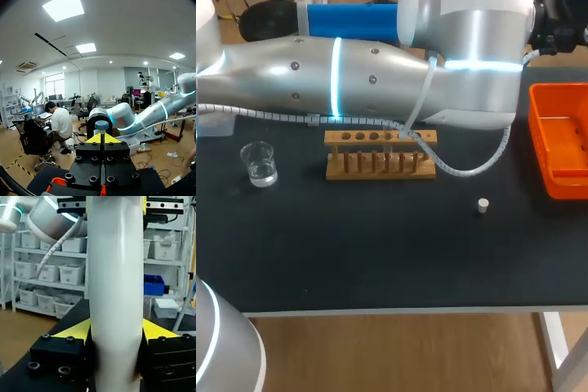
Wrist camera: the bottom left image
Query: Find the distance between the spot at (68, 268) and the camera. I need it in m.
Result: 2.361 m
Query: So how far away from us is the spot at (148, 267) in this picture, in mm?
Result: 2623 mm
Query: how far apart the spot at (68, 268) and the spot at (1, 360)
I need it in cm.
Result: 140.0 cm
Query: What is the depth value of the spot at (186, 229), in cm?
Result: 190.5 cm
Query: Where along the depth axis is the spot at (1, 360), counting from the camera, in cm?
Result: 152.4 cm
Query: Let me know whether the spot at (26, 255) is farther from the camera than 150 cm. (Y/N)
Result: Y
